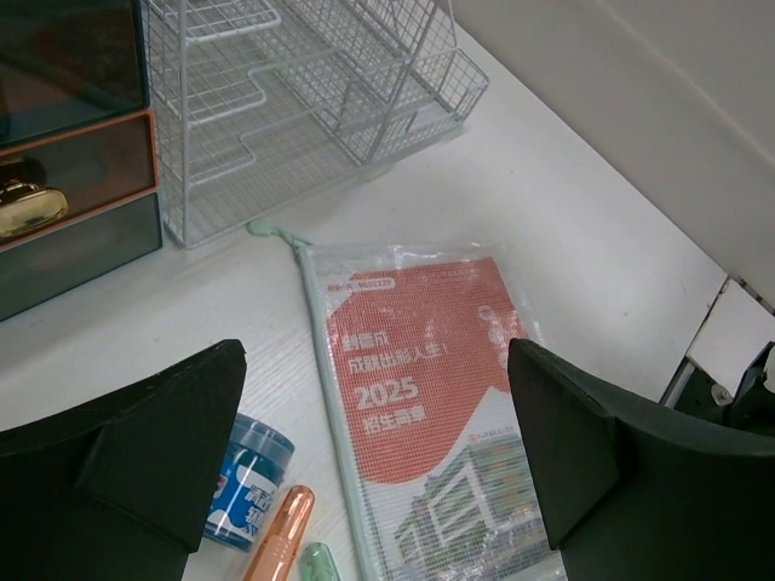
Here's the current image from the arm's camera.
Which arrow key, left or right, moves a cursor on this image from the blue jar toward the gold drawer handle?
Left
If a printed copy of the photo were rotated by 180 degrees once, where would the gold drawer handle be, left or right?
Right
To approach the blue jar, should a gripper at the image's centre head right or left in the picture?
Left
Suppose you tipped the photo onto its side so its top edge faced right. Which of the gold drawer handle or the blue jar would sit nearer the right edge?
The gold drawer handle
